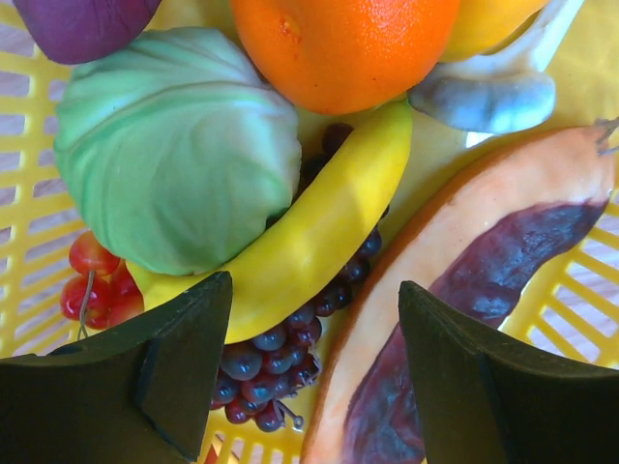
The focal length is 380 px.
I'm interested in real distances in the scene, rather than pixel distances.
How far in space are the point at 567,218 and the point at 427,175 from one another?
0.238ft

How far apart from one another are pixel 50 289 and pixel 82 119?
0.113 m

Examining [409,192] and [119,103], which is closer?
[119,103]

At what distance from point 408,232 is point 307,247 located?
0.231ft

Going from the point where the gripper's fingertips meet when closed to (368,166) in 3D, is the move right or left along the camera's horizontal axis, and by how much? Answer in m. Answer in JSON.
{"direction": "right", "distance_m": 0.022}

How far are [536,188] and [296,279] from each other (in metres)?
0.128

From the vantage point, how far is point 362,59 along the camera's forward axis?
0.109 metres

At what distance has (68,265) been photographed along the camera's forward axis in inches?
7.86

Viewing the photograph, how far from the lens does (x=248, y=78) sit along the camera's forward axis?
0.456ft

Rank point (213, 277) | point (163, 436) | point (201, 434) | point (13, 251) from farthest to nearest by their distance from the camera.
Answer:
point (13, 251) → point (213, 277) → point (201, 434) → point (163, 436)

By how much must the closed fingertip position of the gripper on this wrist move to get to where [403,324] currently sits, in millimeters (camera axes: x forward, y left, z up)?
(-16, -32, -13)

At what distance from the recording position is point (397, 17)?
0.328 ft

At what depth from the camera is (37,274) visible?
18.1 centimetres

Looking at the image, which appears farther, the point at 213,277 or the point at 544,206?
the point at 544,206

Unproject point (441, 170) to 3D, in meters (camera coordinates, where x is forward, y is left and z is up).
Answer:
(0.201, -0.067, 0.035)

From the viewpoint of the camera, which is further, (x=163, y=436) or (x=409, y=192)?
(x=409, y=192)

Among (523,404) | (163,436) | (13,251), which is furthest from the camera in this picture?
(13,251)

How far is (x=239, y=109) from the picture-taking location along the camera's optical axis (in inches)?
5.27

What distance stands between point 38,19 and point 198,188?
0.065 metres

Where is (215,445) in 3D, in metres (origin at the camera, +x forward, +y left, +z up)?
(0.238, 0.064, -0.133)

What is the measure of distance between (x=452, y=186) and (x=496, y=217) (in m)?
0.027

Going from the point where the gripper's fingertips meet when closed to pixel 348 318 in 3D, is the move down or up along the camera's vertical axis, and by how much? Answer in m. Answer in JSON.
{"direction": "down", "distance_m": 0.027}

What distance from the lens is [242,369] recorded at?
0.592ft

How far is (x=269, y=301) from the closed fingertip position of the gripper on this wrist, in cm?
1.9

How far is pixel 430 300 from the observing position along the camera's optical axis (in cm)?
11.6

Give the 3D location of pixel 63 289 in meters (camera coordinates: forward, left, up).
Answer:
(0.198, 0.134, -0.029)

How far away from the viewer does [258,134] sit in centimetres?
13.8
